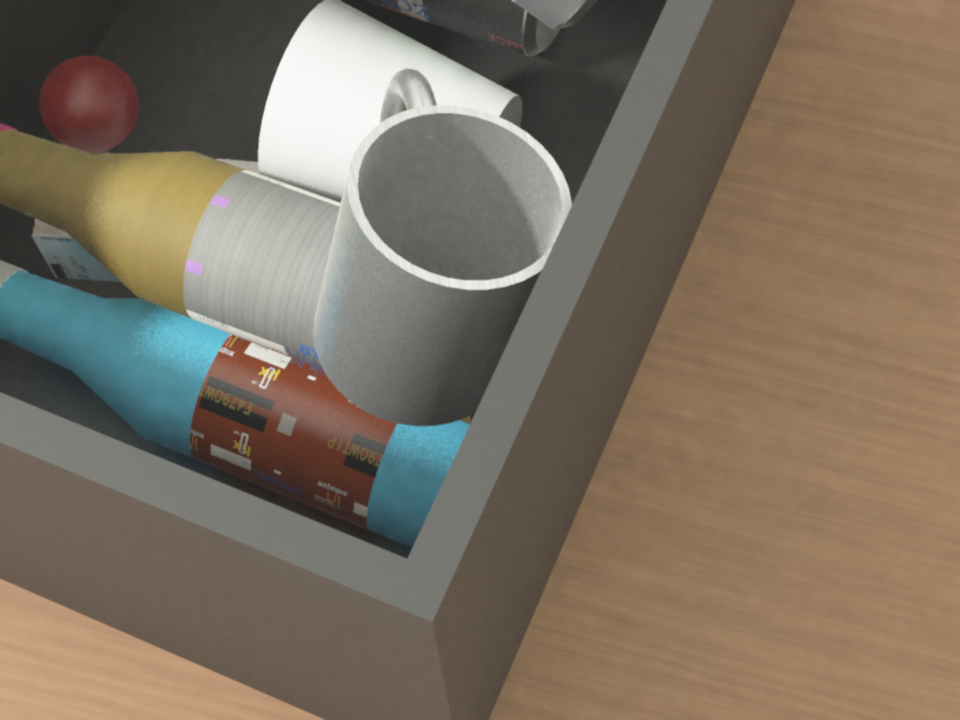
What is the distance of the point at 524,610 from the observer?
0.60m

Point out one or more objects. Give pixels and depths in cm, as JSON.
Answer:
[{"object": "mug", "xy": [445, 224], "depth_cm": 54.6}, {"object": "ball", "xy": [88, 104], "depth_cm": 65.4}]

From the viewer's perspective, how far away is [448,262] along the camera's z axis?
0.56 m

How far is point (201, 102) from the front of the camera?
28.91 inches

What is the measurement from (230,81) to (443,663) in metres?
0.37

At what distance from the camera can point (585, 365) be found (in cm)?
51.1

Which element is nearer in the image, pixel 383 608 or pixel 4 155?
pixel 383 608

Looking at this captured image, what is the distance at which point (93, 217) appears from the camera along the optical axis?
0.60m

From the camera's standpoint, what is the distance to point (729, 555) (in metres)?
0.64

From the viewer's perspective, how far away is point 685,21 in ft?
1.58

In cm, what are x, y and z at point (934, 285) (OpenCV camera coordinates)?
(19.3, -3.2, 69.0)

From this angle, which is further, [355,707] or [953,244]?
[953,244]

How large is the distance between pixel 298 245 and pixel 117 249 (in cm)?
7.2

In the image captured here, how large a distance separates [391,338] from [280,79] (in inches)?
6.13

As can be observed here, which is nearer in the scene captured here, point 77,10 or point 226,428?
point 226,428

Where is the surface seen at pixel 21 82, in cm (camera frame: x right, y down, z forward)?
(-19.6, -11.9, 69.6)

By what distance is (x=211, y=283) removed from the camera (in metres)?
0.59

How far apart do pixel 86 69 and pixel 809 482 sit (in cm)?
33.7
